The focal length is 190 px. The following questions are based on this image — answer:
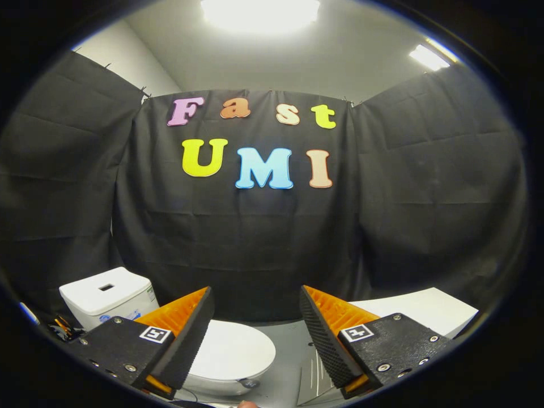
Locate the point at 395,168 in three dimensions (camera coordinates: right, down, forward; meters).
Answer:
(0.722, -0.248, 0.895)

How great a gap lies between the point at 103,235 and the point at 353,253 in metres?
1.711

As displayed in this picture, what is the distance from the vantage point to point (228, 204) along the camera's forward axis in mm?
1136

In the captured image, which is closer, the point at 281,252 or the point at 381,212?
the point at 381,212

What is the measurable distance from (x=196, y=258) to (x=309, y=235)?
0.743m

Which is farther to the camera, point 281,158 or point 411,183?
point 281,158

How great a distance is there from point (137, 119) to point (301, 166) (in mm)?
1448

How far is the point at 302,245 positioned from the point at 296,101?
130.0 cm

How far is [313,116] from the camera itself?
1.306 meters

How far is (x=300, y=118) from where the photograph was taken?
1.293 m

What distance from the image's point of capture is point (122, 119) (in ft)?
3.304

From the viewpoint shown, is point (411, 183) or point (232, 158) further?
point (232, 158)

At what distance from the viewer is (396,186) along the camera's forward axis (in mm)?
873

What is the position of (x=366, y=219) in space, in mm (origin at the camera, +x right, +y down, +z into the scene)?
(594, 106, 1059)

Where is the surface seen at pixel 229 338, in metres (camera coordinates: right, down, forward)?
(-0.126, 0.484, 0.427)

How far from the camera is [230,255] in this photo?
1088mm

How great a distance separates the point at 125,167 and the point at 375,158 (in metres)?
1.782

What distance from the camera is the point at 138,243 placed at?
1015 mm

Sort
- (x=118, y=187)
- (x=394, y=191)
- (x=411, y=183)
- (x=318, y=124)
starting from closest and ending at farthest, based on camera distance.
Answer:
(x=411, y=183)
(x=394, y=191)
(x=118, y=187)
(x=318, y=124)

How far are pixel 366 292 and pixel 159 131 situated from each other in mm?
2007

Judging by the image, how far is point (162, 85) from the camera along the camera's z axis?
1766 millimetres

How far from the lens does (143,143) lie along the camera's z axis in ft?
3.635

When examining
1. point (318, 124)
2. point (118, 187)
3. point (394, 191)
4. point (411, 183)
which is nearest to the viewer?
point (411, 183)
